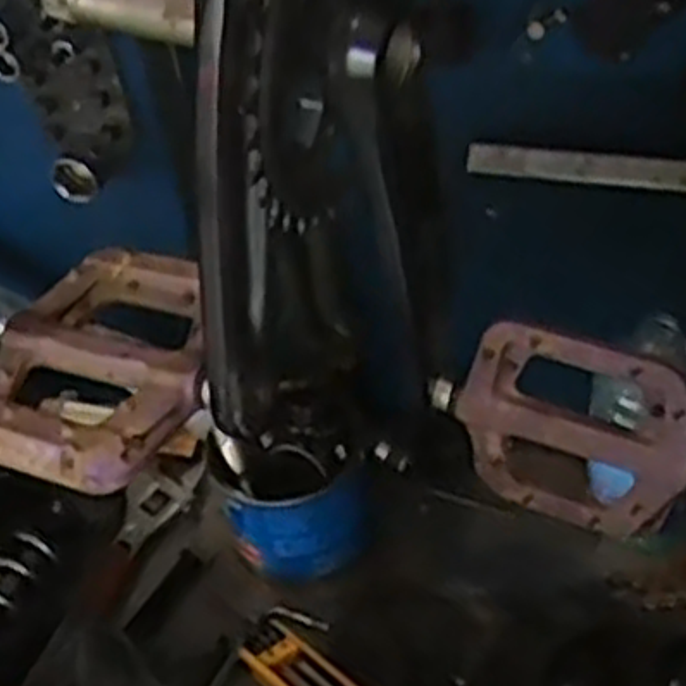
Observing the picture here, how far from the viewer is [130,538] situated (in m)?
0.801

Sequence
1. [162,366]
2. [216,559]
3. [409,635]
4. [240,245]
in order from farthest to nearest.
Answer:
[216,559], [409,635], [162,366], [240,245]

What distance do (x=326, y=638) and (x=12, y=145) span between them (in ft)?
1.279

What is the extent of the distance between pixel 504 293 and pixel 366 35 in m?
0.404

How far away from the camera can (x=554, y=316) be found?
0.742 m

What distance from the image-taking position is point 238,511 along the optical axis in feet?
2.393

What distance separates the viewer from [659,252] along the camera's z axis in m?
0.671

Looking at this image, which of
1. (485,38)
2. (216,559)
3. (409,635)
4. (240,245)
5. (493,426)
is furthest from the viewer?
(216,559)

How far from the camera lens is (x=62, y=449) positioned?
41.8 centimetres

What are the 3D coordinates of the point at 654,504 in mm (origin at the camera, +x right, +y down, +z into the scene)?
(132, 68, 476)

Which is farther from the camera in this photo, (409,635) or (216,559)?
(216,559)

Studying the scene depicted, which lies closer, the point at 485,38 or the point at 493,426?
the point at 493,426

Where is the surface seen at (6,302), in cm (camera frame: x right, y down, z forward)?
(-23.7, -2.9, 78.4)

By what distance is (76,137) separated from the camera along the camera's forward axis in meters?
0.740

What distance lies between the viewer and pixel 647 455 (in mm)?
462

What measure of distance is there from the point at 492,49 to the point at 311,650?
379 mm

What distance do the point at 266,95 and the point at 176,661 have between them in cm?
47.0

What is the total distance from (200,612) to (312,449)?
0.435 feet

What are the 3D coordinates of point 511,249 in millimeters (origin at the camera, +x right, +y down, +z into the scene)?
(108, -61, 713)

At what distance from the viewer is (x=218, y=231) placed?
373 millimetres

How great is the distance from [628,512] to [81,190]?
424 mm

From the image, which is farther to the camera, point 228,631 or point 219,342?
point 228,631

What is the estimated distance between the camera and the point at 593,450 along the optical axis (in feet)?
1.557
